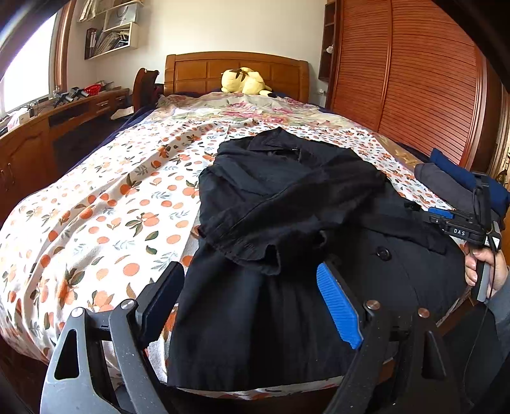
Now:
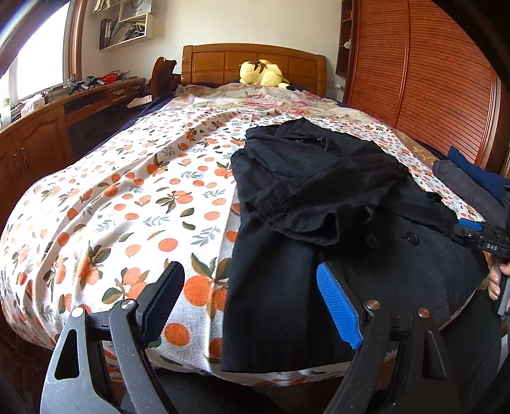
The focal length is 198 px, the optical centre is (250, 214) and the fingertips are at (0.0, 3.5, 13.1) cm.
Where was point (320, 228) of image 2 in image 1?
[263, 258]
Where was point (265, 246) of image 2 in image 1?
[215, 273]
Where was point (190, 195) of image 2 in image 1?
[157, 217]
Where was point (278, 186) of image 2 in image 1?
[230, 212]
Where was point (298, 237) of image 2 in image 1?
[246, 265]
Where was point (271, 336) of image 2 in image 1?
[213, 359]
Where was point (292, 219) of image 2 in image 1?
[241, 245]
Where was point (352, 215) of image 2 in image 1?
[301, 242]
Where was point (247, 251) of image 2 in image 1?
[198, 278]
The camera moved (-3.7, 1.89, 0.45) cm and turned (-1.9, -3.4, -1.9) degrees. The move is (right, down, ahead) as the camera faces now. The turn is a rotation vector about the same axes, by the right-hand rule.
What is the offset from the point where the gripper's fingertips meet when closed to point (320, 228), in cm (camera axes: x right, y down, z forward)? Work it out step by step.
Match in image 1: (263, 258)
Lens distortion: small
Corrected for the turn = (263, 258) rotated by (1.9, 3.4, 1.9) degrees = (273, 252)
Disparity in x = 273 - 320 = -47 px
Pixels from centre = 273 - 250 = 23 px
Depth = (focal length * move right - pixels from centre * move ahead) / disparity = (198 * (-3.7) - 23 * 0.45) / (-47) = (-732.6 - 10.35) / (-47) = -742.95 / (-47) = 15.8 cm
Right of the camera ~ 5.9 cm
Down from the camera ~ 1.2 cm
From the fingertips = (right, down, depth) - fingertips = (5.9, 1.2, 15.8) - (0.0, 3.5, 13.1) = (5.9, -2.3, 2.7) cm
Between the fingers? no
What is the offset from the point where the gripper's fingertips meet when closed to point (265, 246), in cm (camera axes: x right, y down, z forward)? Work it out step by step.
Match in image 1: (215, 273)
Lens distortion: small
Corrected for the turn = (215, 273) rotated by (1.9, 3.4, 1.9) degrees = (225, 264)
Disparity in x = 225 - 265 = -40 px
Pixels from centre = 225 - 250 = -25 px
Depth = (focal length * move right - pixels from centre * move ahead) / disparity = (198 * (-3.7) - (-25) * 0.45) / (-40) = (-732.6 - (-11.25)) / (-40) = -721.35 / (-40) = 18.0 cm
Right of the camera = (x - centre x) * depth / focal length = (265 - 250) * 18.0 / 198 = 1.4 cm
Down from the camera = (y - centre y) * depth / focal length = (246 - 214) * 18.0 / 198 = 2.9 cm
From the fingertips = (right, down, depth) - fingertips = (1.4, 2.9, 18.0) - (0.0, 3.5, 13.1) = (1.4, -0.6, 4.9) cm
Between the fingers? no
